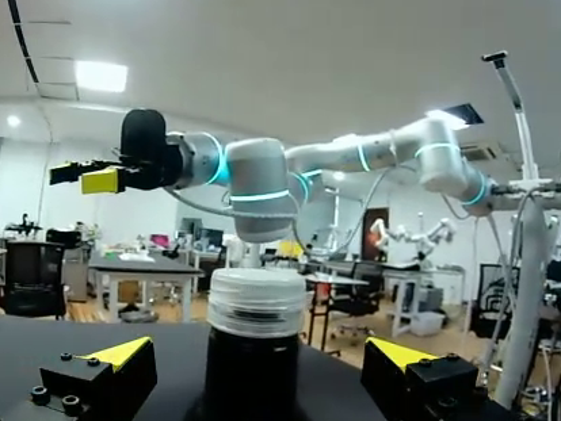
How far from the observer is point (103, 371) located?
0.214ft

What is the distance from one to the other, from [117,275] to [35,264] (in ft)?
1.786

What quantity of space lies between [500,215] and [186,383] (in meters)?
5.649

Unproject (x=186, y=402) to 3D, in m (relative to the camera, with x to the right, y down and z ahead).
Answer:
(-0.121, 0.255, 0.304)

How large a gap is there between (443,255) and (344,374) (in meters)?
5.465

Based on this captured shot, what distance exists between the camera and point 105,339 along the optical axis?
460 millimetres

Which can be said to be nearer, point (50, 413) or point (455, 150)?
point (50, 413)

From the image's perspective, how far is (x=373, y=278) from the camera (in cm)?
329.8

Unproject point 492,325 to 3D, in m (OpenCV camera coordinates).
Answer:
(1.680, 0.835, 1.649)

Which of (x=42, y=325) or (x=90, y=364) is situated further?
(x=42, y=325)

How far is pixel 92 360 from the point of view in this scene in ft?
0.223

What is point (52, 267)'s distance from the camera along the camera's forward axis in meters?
1.205

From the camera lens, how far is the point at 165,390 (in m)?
0.328

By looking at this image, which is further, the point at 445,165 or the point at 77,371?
the point at 445,165

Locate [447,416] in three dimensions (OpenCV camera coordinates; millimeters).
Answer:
(44, 50, 49)

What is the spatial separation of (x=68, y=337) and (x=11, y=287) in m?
1.167

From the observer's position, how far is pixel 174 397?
1.031ft

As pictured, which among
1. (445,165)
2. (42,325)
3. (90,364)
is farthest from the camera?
(445,165)

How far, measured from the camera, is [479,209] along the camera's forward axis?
765mm

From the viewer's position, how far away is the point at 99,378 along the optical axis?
0.062m

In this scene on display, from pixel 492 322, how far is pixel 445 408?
7.926ft

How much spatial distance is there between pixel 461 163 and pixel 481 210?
27.2 centimetres

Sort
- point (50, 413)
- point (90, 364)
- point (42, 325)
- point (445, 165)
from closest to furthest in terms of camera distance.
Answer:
point (50, 413) < point (90, 364) < point (42, 325) < point (445, 165)
